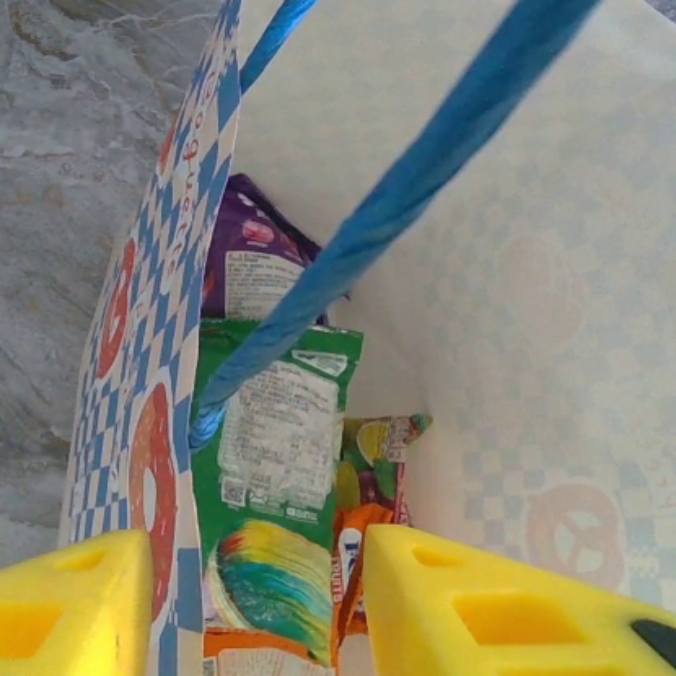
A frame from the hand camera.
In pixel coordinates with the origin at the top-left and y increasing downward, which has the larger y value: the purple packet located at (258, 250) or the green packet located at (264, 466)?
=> the green packet
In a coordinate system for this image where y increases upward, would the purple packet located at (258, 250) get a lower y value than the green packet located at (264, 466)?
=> no
